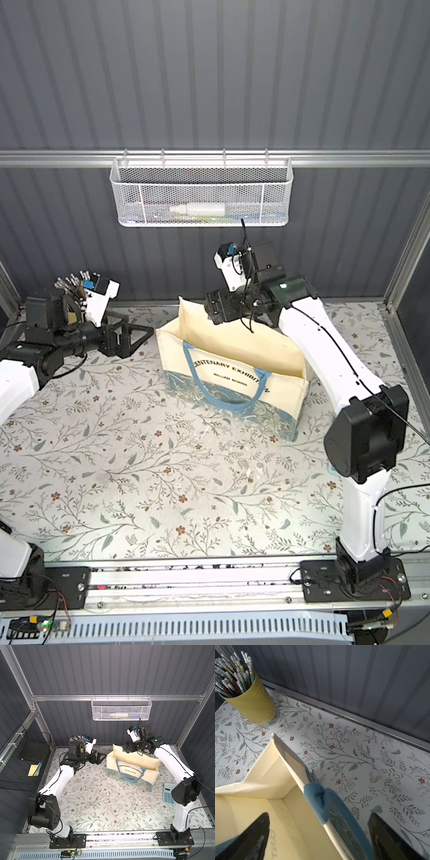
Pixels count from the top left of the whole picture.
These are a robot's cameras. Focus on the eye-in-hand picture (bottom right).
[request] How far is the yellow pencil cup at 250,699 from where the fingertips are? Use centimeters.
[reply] 35.5 centimeters
